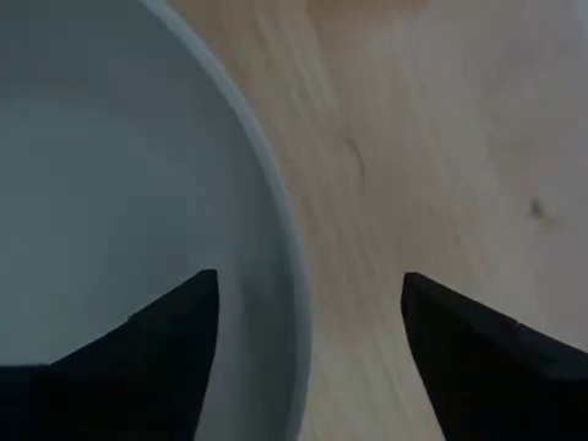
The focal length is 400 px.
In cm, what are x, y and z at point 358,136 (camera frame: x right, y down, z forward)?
(2.3, -3.0, 14.4)

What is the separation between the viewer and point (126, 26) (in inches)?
4.99

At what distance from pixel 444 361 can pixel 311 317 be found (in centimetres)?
6.4

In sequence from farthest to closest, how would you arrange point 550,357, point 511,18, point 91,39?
point 511,18 > point 91,39 > point 550,357

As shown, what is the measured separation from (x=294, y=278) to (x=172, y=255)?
4.3cm

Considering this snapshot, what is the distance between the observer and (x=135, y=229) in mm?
133

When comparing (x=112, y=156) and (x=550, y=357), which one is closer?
(x=550, y=357)

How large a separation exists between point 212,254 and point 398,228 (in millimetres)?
67

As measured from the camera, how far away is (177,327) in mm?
73

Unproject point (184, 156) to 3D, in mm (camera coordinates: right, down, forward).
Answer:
(-37, -22, 132)

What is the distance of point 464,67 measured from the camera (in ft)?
0.478

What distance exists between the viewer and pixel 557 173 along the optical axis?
0.490 feet

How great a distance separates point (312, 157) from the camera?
14.3 centimetres

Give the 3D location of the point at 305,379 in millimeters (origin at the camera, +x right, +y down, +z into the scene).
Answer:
(4, 56, 142)

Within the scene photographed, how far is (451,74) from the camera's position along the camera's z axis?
0.146 m

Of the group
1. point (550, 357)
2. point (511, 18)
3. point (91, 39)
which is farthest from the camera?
point (511, 18)

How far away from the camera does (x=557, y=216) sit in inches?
5.90

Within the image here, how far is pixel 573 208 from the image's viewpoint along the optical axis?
0.493 feet

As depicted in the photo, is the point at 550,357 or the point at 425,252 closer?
the point at 550,357

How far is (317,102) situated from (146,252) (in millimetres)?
80

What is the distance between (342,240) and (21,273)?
11.4 centimetres

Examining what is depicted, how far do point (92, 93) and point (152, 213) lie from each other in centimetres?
4.4
